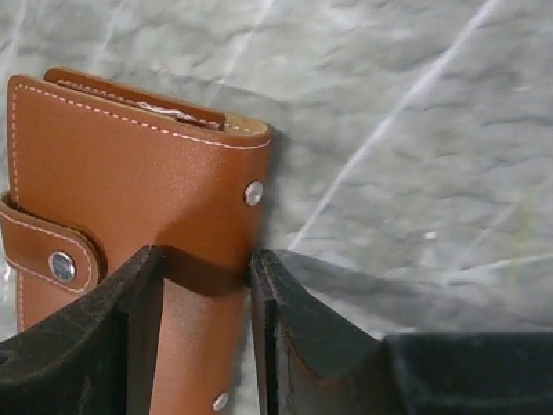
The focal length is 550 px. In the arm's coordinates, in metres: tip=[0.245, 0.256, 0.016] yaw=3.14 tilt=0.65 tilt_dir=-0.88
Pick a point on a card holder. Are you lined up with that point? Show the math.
Card holder: at (136, 183)
Going straight down, the gripper lands at: (217, 252)
Gap right in the image ≈ -0.021 m
Gap up in the image ≈ 0.019 m
Image right, in the arm's axes = (cos(yaw), sin(yaw)) = (cos(3.14), sin(3.14)) = (-1.000, 0.002)
Image up, in the arm's axes = (-sin(yaw), cos(yaw)) = (-0.002, -1.000)
Move = gap right × image right + gap up × image up = -0.021 × (-1.000, 0.002) + 0.019 × (-0.002, -1.000) = (0.021, -0.019) m
New position = tip + move = (0.245, 0.256) + (0.021, -0.019) = (0.266, 0.237) m
Distance to move = √(0.021² + (-0.019)²) = 0.028 m
Lined up (within 0.02 m)? 0.028 ≥ 0.02, so no
